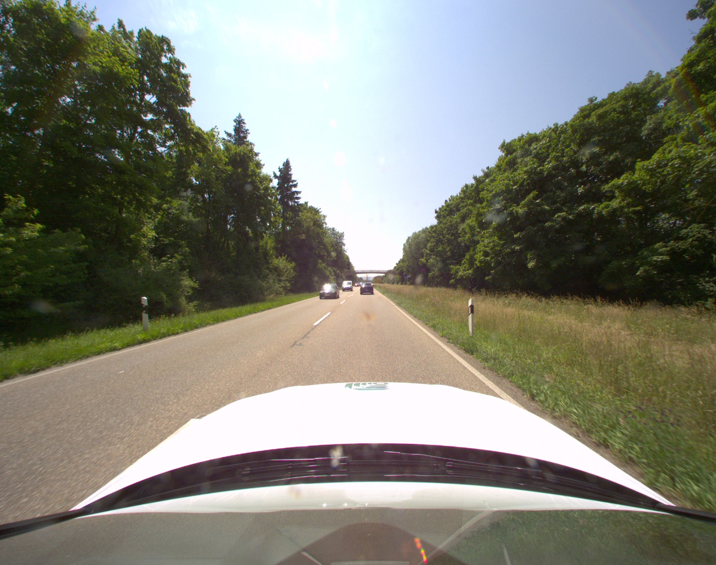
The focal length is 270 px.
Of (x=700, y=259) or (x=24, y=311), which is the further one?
(x=700, y=259)

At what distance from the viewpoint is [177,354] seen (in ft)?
19.5

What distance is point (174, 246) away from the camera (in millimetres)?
18602

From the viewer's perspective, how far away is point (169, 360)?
5.40m

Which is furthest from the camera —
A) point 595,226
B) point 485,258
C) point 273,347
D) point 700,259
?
point 485,258

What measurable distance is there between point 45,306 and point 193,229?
12.1 metres

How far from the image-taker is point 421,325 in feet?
30.8

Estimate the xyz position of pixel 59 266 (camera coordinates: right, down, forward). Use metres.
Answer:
(-9.83, -0.45, 8.68)

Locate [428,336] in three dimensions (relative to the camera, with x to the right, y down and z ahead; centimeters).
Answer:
(183, 154, 748)

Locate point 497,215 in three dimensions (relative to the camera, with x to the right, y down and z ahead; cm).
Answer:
(1095, -522, 2172)

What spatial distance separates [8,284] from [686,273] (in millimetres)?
29571

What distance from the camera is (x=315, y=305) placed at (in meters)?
18.8

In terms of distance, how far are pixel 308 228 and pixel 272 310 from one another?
2938 centimetres

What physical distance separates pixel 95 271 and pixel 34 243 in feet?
15.4

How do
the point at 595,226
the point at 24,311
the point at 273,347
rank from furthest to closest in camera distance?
the point at 595,226
the point at 24,311
the point at 273,347

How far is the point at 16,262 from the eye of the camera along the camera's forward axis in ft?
25.2

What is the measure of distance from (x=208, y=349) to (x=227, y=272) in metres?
19.0

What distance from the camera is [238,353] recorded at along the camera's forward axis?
19.4ft

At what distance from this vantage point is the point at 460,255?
149 feet

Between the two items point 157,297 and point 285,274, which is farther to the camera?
point 285,274

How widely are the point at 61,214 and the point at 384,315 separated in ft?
50.3

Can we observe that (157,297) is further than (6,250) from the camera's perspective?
Yes

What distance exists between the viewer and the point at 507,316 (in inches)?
352
